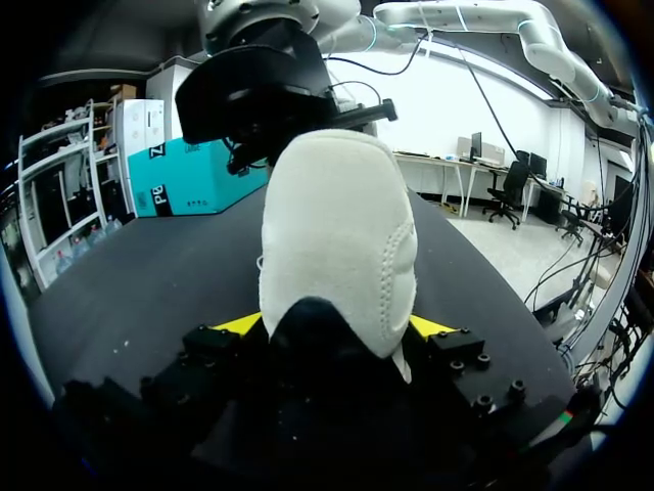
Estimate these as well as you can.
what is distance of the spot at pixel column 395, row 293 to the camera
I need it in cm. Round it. Seen from the camera, the spot at pixel column 395, row 293 lies at a depth of 7 centimeters.
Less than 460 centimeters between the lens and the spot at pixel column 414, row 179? Yes
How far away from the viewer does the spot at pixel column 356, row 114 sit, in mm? The spot at pixel column 356, row 114 appears at a camera distance of 121 millimeters.
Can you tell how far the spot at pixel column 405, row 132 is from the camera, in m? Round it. The spot at pixel column 405, row 132 appears at a camera distance of 2.74 meters.
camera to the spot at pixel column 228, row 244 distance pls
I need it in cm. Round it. Relative to the camera, the spot at pixel column 228, row 244 sits at a depth of 25 centimeters.
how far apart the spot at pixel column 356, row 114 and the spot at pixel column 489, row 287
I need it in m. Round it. The spot at pixel column 356, row 114 and the spot at pixel column 489, row 287 are 0.20 meters apart.
